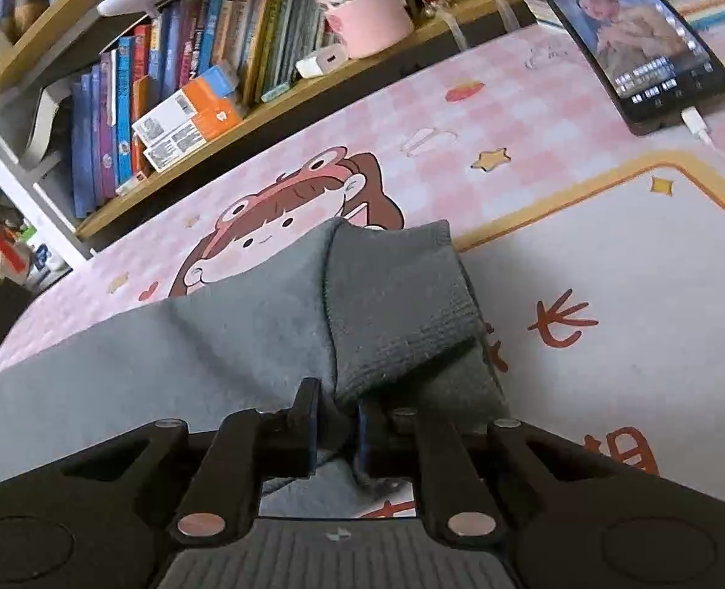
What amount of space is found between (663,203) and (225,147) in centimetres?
52.0

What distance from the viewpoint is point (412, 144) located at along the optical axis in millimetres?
331

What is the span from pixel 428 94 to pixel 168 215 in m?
0.343

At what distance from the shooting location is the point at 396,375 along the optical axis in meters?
0.127

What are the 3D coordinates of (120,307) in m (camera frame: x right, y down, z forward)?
(-0.230, 0.013, 0.397)

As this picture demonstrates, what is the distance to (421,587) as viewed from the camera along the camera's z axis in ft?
0.153

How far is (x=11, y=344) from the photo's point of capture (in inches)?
21.81

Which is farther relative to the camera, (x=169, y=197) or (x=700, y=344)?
(x=169, y=197)

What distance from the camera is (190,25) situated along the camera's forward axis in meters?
0.485

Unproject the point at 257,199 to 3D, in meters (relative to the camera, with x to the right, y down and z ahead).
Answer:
(-0.095, -0.087, 0.406)

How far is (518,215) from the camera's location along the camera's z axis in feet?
0.703

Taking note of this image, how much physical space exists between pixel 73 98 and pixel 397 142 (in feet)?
1.717

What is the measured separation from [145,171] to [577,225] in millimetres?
600

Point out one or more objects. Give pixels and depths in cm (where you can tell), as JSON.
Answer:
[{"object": "garment", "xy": [227, 353]}, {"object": "phone", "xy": [641, 45], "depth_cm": 20.7}]

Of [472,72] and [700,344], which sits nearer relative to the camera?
[700,344]

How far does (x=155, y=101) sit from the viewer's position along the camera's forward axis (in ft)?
1.806

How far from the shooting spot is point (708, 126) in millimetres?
180

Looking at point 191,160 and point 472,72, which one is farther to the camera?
point 191,160
